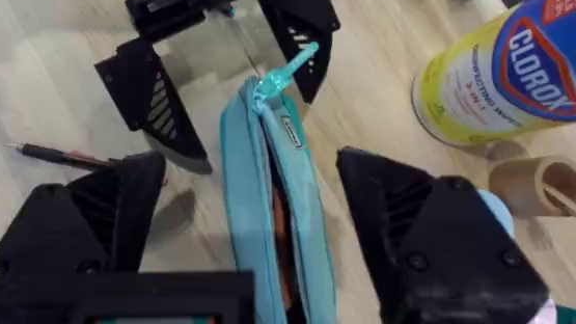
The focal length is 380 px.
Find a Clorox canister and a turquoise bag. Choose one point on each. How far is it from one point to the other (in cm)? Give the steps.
Clorox canister: at (503, 64), depth ~ 29.4 cm
Turquoise bag: at (269, 194), depth ~ 28.0 cm
Difference in the image plane ~ 20.7 cm
Depth difference = 29.4 - 28.0 = 1.4 cm
Distance = sqrt(difference in the image plane**2 + depth difference**2) = sqrt(20.7**2 + 1.4**2) = 20.7 cm
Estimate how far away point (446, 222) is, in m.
0.12
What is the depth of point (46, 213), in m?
0.13
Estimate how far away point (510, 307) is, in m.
0.10
